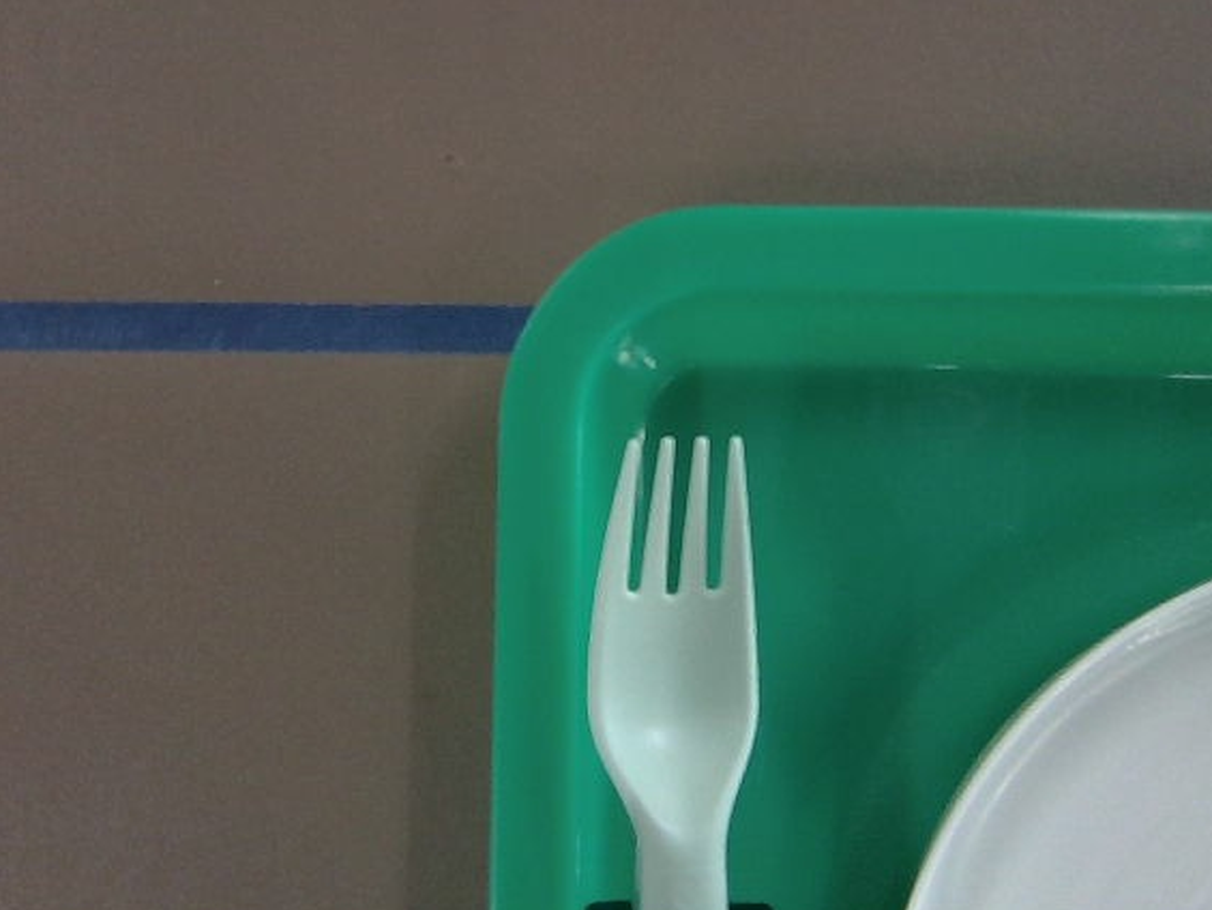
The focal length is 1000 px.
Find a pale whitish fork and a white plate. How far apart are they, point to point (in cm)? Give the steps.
Pale whitish fork: pixel (672, 638), depth ≈ 15.8 cm
White plate: pixel (1146, 788), depth ≈ 18.3 cm
Gap in the image plane ≈ 9.5 cm
Depth gap = 18.3 - 15.8 = 2.5 cm
Straight-line distance = √(gap in the image plane² + depth gap²) = √(9.5² + 2.5²) = 9.8 cm
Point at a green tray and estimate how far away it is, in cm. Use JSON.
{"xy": [545, 552], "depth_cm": 16.6}
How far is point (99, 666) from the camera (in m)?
0.201
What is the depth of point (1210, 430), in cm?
19.1
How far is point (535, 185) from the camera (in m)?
0.199
